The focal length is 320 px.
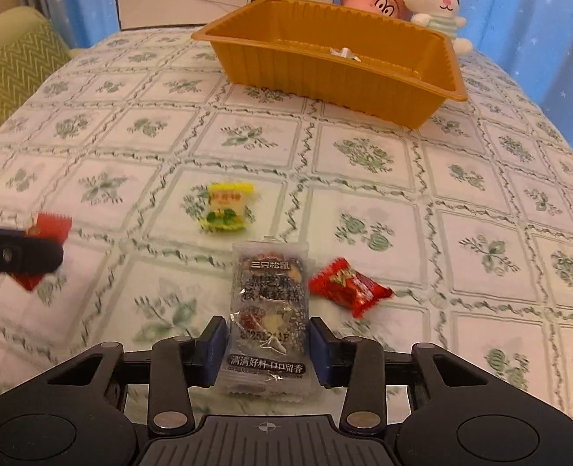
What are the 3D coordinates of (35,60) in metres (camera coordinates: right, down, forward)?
(-0.868, -0.625, 0.787)

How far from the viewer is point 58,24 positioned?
931mm

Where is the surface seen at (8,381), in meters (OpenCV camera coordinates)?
(-0.165, 0.088, 0.129)

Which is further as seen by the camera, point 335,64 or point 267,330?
point 335,64

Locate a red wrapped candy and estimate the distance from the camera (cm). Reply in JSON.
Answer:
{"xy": [349, 287], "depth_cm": 17.7}

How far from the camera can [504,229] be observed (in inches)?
9.12

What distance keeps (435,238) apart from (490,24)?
0.737 m

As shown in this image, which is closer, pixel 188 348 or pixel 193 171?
pixel 188 348

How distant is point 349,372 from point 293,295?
5.7 cm

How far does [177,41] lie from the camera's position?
44.6 cm

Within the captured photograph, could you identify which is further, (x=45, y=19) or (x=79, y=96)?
(x=45, y=19)

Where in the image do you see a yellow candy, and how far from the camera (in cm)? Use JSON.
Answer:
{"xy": [227, 205], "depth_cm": 21.2}

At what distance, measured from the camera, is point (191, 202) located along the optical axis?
0.227 m

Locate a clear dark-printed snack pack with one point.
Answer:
(269,307)

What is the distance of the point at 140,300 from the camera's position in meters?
0.176

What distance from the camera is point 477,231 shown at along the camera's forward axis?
0.228 m

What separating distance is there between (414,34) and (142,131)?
14.53 inches

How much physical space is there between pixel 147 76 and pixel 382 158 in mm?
301

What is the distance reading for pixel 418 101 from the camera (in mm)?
274

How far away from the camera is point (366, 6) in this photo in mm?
452
